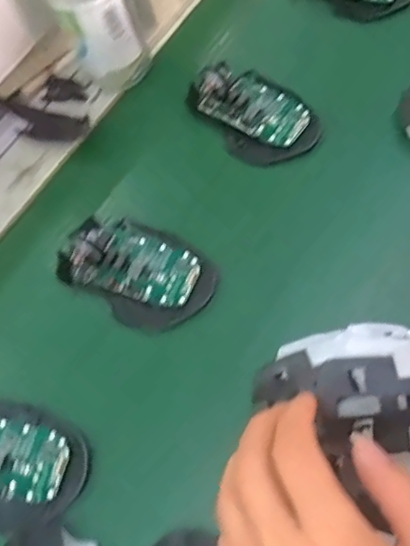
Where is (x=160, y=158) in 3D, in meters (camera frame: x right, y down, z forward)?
(-0.038, -0.101, 0.468)

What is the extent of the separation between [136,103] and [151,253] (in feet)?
0.501

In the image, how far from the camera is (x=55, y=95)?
18.62 inches

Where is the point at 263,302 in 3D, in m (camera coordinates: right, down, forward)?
(0.055, 0.027, 0.467)

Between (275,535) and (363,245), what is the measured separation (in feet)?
0.956

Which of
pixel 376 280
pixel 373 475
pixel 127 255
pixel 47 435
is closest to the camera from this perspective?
pixel 373 475

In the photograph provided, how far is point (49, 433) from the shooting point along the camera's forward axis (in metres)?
0.343

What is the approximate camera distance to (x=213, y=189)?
471 mm

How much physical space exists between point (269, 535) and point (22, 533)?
18.7 centimetres

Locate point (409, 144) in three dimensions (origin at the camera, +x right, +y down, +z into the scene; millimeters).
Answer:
(164, -102, 401)

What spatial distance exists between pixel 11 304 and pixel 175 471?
7.44 inches

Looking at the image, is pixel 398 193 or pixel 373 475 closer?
pixel 373 475

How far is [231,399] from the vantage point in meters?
0.440

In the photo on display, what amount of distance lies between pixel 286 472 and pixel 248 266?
0.279 m

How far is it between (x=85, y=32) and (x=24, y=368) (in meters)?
0.262

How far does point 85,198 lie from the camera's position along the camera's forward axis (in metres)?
0.462

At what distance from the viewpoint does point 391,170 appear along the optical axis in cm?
41.3

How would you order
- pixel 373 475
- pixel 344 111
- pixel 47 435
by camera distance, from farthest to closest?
pixel 344 111, pixel 47 435, pixel 373 475

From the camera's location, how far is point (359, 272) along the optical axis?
44.2cm

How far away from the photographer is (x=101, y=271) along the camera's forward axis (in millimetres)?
385

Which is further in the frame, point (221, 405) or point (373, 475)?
point (221, 405)

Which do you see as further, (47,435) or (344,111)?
(344,111)

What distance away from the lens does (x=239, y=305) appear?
46.7 cm
